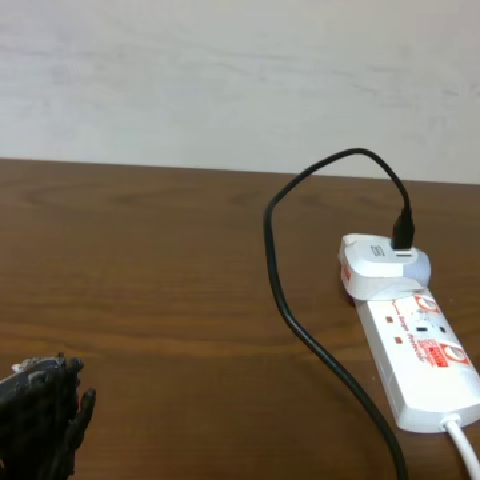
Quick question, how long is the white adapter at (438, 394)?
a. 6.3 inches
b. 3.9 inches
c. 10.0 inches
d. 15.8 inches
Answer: a
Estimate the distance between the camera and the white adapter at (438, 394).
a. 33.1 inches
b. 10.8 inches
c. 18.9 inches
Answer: b
